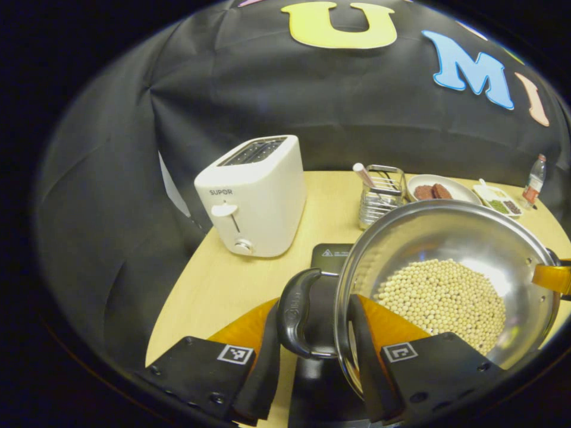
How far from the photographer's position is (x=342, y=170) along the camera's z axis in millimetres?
547

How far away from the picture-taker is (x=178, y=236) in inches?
25.25

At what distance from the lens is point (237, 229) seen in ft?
0.929

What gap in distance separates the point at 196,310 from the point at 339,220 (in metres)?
0.337

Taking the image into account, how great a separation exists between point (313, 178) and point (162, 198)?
0.521m

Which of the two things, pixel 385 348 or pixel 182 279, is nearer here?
pixel 385 348

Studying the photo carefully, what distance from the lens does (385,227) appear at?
173 mm

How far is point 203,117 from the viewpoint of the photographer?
488mm

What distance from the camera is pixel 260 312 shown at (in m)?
0.120

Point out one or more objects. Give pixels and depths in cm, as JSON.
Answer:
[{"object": "pot", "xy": [445, 279], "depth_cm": 15.8}, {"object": "induction cooktop", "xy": [333, 257], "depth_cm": 24.5}]

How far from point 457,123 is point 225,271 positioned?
0.742 meters

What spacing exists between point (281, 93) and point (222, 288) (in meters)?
0.537

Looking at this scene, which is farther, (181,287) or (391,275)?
(181,287)

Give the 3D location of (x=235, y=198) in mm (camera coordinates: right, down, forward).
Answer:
(-67, -23, 245)

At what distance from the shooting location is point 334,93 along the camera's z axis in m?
0.396

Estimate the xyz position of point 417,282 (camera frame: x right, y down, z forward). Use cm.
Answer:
(15.2, 9.3, 17.0)

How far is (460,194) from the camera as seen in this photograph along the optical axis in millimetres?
359

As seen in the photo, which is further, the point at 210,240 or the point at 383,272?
the point at 210,240
